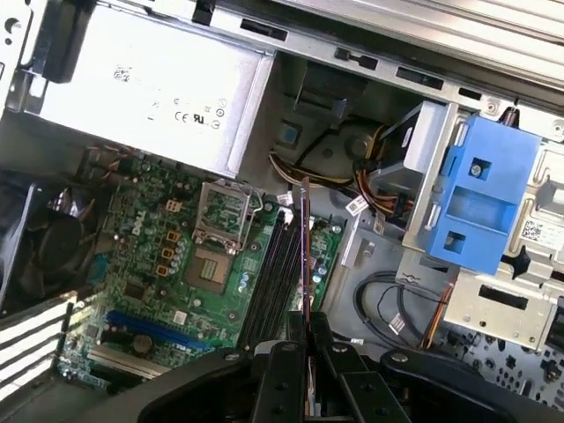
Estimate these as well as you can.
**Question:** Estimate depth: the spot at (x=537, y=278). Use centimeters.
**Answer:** 19.9 centimeters

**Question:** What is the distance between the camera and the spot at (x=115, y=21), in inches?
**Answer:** 8.2 inches

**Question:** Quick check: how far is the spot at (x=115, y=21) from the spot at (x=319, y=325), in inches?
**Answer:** 8.3 inches

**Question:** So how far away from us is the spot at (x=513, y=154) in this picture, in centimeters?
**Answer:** 19.1 centimeters

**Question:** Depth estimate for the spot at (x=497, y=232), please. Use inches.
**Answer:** 7.6 inches

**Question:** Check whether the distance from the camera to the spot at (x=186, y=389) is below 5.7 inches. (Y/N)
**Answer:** Y

